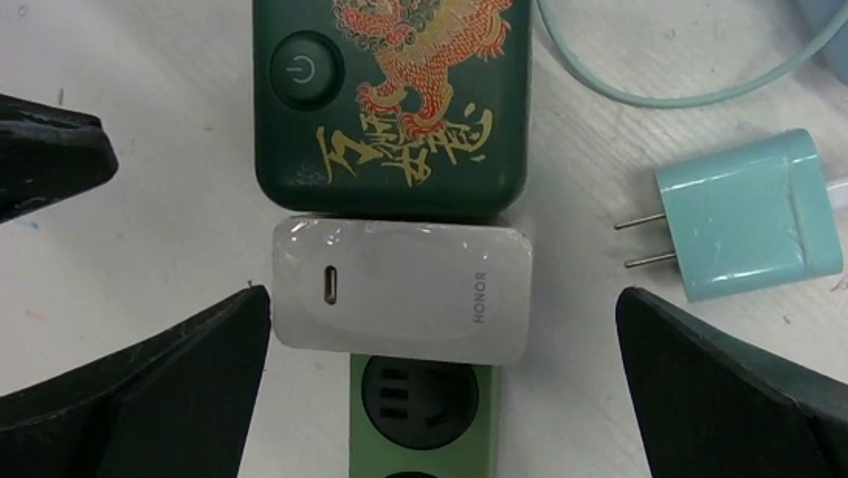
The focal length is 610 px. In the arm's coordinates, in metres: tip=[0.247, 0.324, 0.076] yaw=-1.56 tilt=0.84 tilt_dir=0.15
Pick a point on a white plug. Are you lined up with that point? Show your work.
White plug: pixel (424, 290)
Spot straight below the gripper: (442, 303)
Error right in the picture ≈ 0.000 m
Error up in the picture ≈ 0.007 m
Picture right, in the arm's axes = (cos(yaw), sin(yaw)) = (cos(-1.56), sin(-1.56)) = (0.011, -1.000)
Picture up, in the arm's axes = (-sin(yaw), cos(yaw)) = (1.000, 0.011)
Move = error right * picture right + error up * picture up = 0.000 * (0.011, -1.000) + 0.007 * (1.000, 0.011) = (0.007, 0.000) m
Target = tip + move = (0.247, 0.324) + (0.007, 0.000) = (0.254, 0.324) m
Length of the move = sqrt(0.007^2 + 0.000^2) = 0.007 m
Lined up (within 0.02 m)? 0.007 < 0.02, so yes
